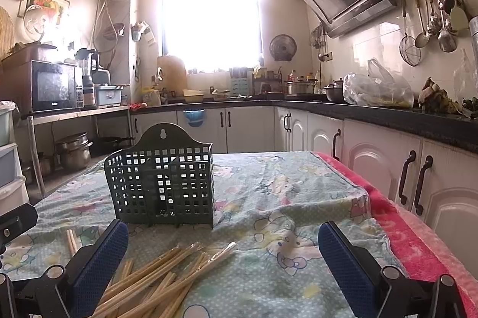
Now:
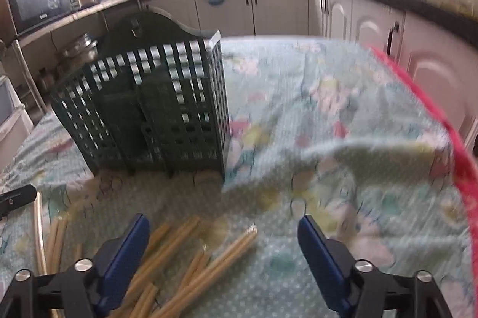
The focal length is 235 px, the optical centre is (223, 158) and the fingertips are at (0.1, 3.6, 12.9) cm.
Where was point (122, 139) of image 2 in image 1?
[147, 201]
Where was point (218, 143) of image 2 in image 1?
[211, 205]
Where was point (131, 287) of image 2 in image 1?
[157, 273]
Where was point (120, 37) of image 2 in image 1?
[151, 138]
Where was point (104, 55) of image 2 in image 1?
[138, 148]
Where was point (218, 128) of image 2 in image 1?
[211, 198]
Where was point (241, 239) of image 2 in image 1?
[227, 249]
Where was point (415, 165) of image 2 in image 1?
[338, 211]
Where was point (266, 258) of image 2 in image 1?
[241, 256]
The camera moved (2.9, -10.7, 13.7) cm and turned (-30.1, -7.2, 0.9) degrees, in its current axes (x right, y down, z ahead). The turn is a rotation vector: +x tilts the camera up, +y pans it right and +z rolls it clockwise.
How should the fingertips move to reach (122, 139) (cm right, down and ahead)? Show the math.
Same point in image 1: (147, 201)
Lens distortion: small
With the camera's turn undone = (147, 201) rotated by (30.1, 7.2, -0.9) degrees = (176, 75)
Parallax in y = 75 - 139 = -64 px
Pixels from centre = 75 - 158 = -83 px
Depth = (focal length · move down - pixels from centre · move ahead) / parallax = (235 · (-10.7) - (-83) · 13.7) / (-64) = (-2514.5 - (-1137.1)) / (-64) = -1377.4 / (-64) = 21.5 cm
Right of the camera ≈ -9.9 cm
Down from the camera ≈ -1.9 cm
Offset = (right, down, depth) - fingertips = (-9.9, -1.9, 21.5) - (0.1, 3.6, 12.9) = (-10.0, -5.5, 8.6) cm
Would closing now pinch that exact spot? no
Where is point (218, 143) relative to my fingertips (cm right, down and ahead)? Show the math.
Same point in image 1: (211, 205)
Lens distortion: small
With the camera's turn undone = (211, 205) rotated by (30.1, 7.2, -0.9) degrees = (241, 78)
Parallax in y = 78 - 143 = -65 px
Pixels from centre = 78 - 158 = -80 px
Depth = (focal length · move down - pixels from centre · move ahead) / parallax = (235 · (-10.7) - (-80) · 13.7) / (-65) = (-2514.5 - (-1096)) / (-65) = -1418.5 / (-65) = 21.8 cm
Right of the camera = (x - centre x) · depth / focal length = (218 - 223) · 21.8 / 235 = -0.5 cm
Down from the camera = (y - centre y) · depth / focal length = (143 - 158) · 21.8 / 235 = -1.4 cm
Offset = (right, down, depth) - fingertips = (-0.5, -1.4, 21.8) - (0.1, 3.6, 12.9) = (-0.6, -5.0, 8.9) cm
Would closing now pinch that exact spot? no
